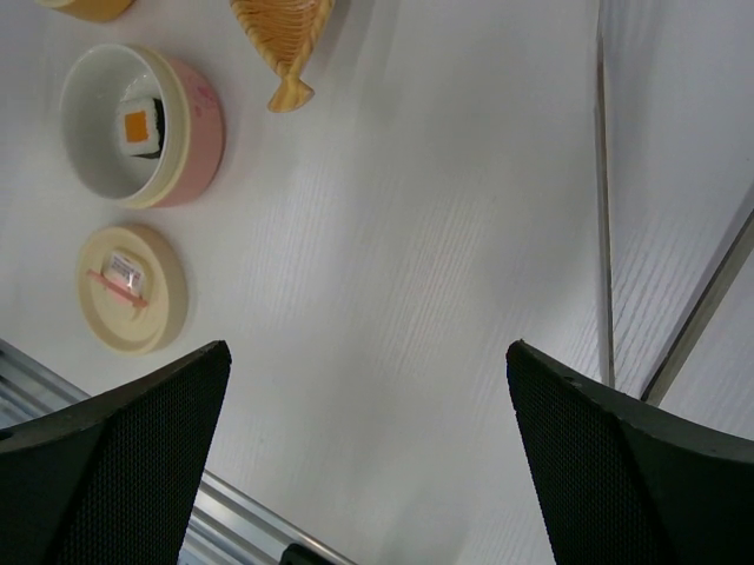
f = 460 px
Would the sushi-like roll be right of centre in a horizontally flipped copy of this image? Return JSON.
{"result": "yes"}
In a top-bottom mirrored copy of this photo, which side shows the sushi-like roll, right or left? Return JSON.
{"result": "left"}
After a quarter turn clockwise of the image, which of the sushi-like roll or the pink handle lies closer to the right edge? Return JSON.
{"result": "the sushi-like roll"}
